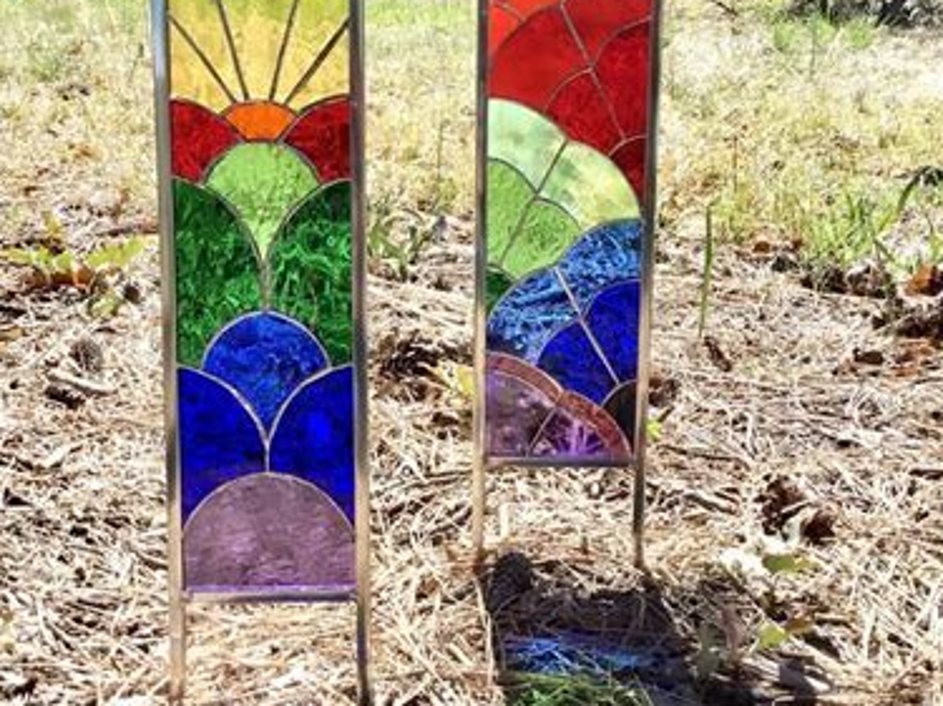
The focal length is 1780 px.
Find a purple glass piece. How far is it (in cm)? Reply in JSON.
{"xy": [267, 541], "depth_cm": 108.5}
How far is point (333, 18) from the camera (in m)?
1.015
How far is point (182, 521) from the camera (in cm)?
107.1
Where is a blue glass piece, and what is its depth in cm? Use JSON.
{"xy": [212, 438], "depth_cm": 107.2}
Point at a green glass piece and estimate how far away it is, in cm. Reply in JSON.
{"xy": [209, 270], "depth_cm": 105.4}
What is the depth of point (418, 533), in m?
1.283
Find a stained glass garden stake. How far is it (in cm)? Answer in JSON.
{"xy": [564, 121], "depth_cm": 121.4}
